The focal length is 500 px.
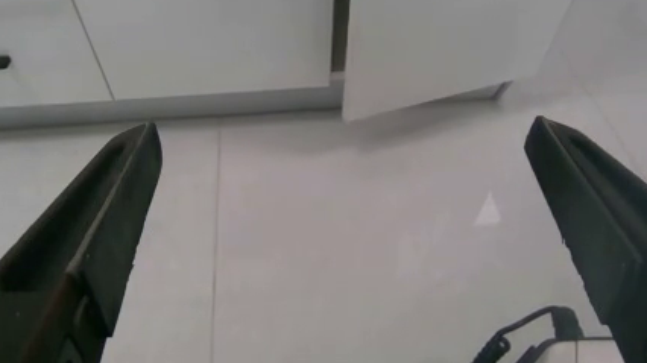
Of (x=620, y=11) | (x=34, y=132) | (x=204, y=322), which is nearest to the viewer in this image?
(x=204, y=322)

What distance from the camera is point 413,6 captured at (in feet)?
2.51

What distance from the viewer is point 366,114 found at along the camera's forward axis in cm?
94.3

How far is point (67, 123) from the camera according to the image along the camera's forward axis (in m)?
0.94

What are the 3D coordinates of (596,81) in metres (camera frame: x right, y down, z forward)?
(0.586, -0.216, 1.065)

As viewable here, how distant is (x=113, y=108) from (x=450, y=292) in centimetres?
67.9

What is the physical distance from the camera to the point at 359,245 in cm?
81.2

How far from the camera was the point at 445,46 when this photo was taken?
0.84 metres

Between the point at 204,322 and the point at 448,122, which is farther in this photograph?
the point at 448,122

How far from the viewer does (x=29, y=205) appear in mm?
835

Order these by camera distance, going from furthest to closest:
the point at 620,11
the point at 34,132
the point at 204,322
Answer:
the point at 620,11, the point at 34,132, the point at 204,322

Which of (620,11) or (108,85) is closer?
(108,85)

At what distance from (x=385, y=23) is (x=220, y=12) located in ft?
0.85

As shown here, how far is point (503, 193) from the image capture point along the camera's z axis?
0.88 meters

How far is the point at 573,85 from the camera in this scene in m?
1.05

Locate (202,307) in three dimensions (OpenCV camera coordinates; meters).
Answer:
(-0.179, 0.187, 0.742)

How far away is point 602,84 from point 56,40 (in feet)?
3.46

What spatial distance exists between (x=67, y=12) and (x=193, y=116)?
12.37 inches

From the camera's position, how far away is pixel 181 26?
744mm

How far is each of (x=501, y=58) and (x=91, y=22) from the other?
679mm

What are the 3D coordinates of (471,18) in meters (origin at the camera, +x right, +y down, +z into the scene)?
(0.240, -0.263, 0.796)

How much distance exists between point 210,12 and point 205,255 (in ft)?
1.24

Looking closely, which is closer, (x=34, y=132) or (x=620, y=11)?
(x=34, y=132)
